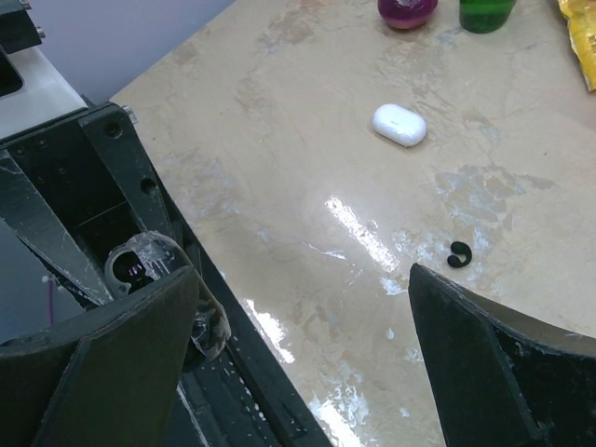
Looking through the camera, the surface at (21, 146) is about 170 millimetres away.
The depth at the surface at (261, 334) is 394 millimetres.
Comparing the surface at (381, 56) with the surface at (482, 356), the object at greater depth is the surface at (381, 56).
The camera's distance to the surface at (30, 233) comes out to 166 millimetres.
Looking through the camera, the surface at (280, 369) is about 374 millimetres away.
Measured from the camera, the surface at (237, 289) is 422 millimetres away.
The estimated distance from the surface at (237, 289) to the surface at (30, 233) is 268 millimetres.
